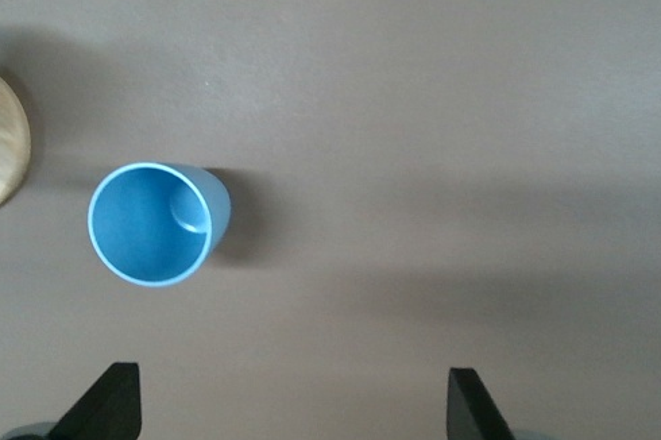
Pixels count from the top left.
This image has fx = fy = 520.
Vertically, in the tool's frame, how far is it from the tool tip's line to the blue cup at <157, 219>? Tell me briefly.
A correction of 25 millimeters up.

For alignment with the blue cup at <157, 219>, would you move the gripper left or right? Tell me briefly.
From what I can see, left.

